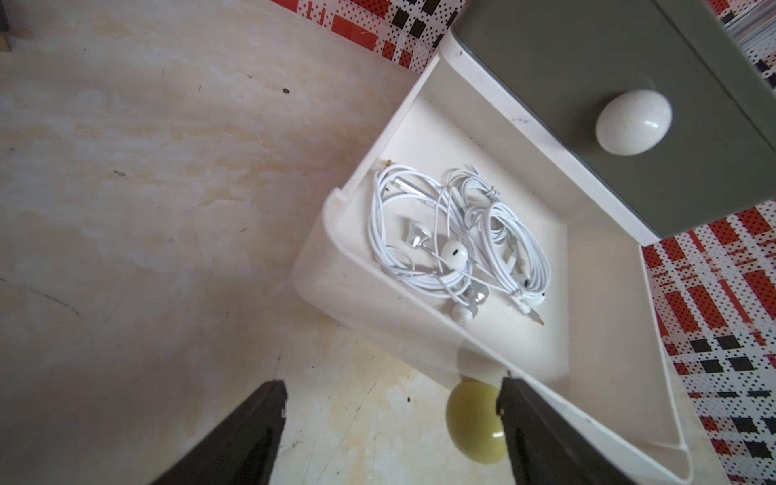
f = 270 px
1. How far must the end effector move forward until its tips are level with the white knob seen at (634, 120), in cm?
7.7 cm more.
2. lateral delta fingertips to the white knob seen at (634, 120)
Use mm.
It's 115 mm to the right.
